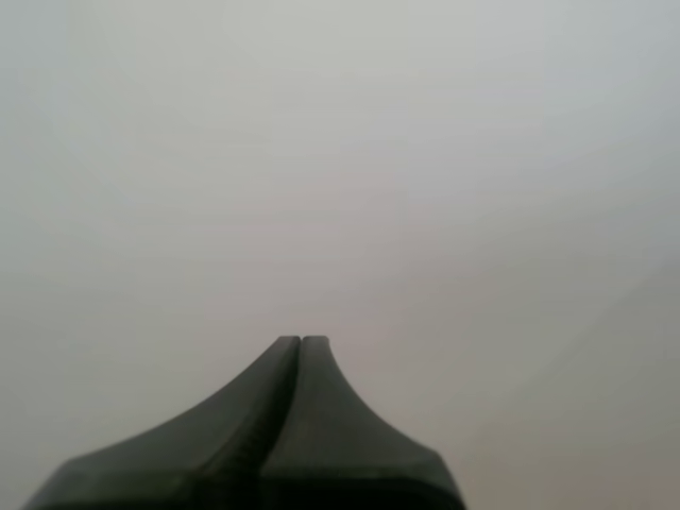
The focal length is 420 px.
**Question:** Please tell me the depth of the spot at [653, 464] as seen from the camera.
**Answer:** Approx. 56.8 cm

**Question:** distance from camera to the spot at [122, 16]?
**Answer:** Approx. 34.3 cm

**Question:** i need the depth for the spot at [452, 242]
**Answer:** Approx. 44.6 cm

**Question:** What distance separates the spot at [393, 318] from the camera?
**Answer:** Approx. 46.7 cm

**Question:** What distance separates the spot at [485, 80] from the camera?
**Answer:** Approx. 39.4 cm

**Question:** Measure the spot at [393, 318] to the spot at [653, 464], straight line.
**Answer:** Approx. 44.5 cm

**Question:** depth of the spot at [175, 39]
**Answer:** Approx. 35.3 cm

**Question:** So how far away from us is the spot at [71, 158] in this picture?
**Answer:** Approx. 37.4 cm

